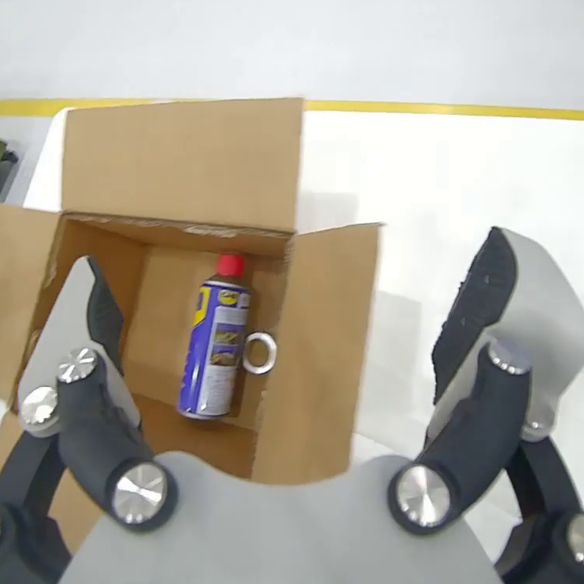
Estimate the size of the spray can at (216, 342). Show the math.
Physical size ≈ 19.2 cm
Edge pixels: (203, 418), (233, 255)
Apparent size = √((233 - 203)² + (418 - 255)²) = 166 px
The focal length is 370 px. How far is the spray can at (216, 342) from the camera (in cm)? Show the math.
Distance = focal length · physical size / apparent size = 370 · 19.2 / 166 = 42.8 cm
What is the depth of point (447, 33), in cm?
120.3
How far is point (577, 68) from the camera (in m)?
1.029
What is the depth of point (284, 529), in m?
0.053
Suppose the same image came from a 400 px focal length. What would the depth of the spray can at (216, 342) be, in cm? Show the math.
Distance = focal length · physical size / apparent size = 400 · 19.2 / 166 = 46.3 cm
